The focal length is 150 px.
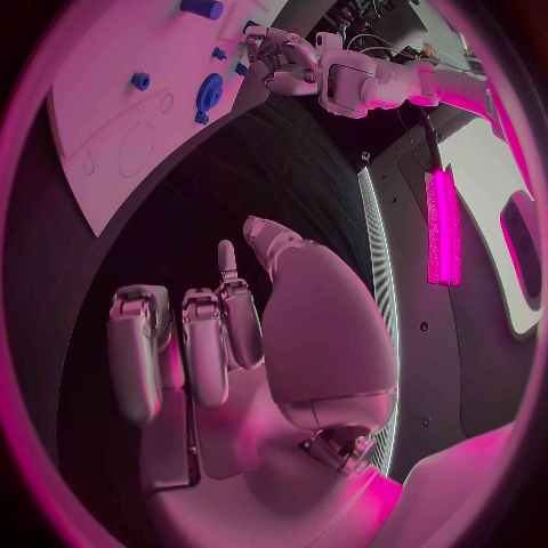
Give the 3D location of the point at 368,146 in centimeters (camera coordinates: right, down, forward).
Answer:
(191.1, -196.6, 223.9)

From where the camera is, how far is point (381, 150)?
2.190m

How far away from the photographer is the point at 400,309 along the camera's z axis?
3.918 feet

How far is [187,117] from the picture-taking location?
0.191 m

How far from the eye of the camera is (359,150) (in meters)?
2.333

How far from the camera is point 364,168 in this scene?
2.564 metres

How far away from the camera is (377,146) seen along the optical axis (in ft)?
7.145

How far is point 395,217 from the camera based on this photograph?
1.608 metres

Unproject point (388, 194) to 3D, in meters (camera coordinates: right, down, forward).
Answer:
(1.826, -0.967, 1.829)

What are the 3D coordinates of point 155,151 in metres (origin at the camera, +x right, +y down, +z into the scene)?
(-0.175, -0.151, 0.171)

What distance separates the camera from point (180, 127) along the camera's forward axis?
19.3 cm

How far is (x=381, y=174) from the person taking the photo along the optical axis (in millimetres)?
2077
